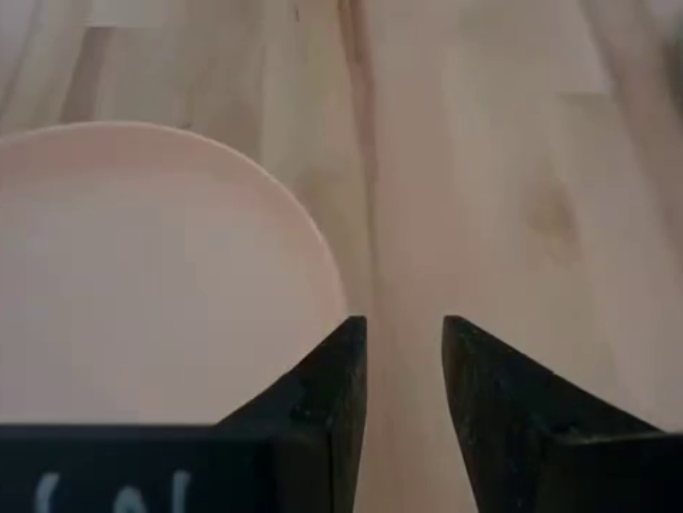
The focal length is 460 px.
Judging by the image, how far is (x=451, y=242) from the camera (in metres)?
0.192

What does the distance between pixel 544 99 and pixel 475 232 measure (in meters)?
0.095

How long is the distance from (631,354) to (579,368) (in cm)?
2.3

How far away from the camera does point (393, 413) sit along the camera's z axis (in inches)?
6.31

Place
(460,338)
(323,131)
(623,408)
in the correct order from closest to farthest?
(460,338) < (623,408) < (323,131)

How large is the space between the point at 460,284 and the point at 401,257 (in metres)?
0.026

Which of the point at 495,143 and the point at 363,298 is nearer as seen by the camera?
the point at 363,298

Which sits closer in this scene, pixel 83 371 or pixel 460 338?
pixel 460 338

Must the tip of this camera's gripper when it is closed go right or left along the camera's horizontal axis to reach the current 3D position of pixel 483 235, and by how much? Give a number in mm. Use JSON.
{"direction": "right", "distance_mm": 44}

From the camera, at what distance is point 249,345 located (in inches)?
6.69

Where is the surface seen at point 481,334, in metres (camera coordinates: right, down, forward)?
(0.028, 0.016, 0.092)

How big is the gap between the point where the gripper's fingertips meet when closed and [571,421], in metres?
0.052

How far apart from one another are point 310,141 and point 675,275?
171 mm

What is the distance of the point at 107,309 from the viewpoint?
0.574ft

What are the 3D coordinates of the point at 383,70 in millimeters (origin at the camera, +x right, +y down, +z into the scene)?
(22, -96, 239)

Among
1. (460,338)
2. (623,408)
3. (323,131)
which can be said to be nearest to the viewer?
(460,338)

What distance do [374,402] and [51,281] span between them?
5.09 inches

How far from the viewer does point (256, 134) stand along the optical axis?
8.50 inches

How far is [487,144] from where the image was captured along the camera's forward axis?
8.59 inches

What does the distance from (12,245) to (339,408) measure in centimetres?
17.8

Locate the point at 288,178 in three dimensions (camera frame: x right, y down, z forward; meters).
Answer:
(-0.023, -0.034, 0.205)

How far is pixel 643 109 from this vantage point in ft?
0.767

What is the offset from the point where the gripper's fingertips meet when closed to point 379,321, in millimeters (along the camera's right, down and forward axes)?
(-2, 5, 67)

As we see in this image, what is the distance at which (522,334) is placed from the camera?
175mm

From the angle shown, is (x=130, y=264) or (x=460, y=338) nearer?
(x=460, y=338)

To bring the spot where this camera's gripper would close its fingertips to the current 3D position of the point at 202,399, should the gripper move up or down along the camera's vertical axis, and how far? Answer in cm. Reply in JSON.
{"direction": "down", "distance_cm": 2.9}

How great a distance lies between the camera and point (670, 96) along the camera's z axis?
23.9cm
